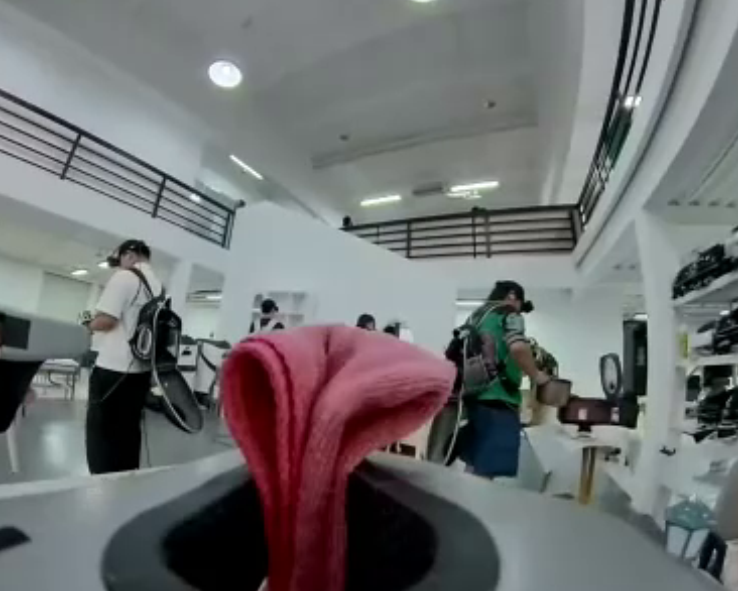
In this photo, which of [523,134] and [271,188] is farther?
[271,188]

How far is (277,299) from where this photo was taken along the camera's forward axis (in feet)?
14.110

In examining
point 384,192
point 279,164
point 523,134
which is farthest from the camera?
point 384,192

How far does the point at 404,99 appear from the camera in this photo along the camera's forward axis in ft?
17.630

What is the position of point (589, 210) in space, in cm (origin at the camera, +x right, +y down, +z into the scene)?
(334.0, -123.9, 412.5)

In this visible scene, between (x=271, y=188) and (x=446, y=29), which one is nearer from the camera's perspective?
(x=446, y=29)

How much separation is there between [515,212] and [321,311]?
3.669m

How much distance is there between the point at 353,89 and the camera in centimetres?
516.3

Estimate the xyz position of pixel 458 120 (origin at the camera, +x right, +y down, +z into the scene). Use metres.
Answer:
(1.921, -3.537, 5.744)

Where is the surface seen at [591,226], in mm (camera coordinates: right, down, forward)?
(2755, -822, 3394)

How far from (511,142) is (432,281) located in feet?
14.960

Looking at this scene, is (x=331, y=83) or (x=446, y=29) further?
(x=331, y=83)

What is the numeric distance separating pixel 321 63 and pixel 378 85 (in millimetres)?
1115

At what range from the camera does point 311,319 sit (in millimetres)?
4068

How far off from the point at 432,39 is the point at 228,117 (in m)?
4.181

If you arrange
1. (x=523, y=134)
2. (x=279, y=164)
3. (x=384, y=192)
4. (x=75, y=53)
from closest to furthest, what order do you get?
(x=75, y=53) → (x=523, y=134) → (x=279, y=164) → (x=384, y=192)

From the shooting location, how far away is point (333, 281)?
13.469 ft

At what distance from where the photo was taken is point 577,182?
565.5 centimetres

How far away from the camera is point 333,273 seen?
4.130 meters

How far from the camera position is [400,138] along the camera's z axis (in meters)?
6.383

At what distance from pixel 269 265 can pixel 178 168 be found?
107.22 inches

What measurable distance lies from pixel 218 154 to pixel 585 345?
8.090 metres

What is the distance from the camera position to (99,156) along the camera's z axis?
3232 mm
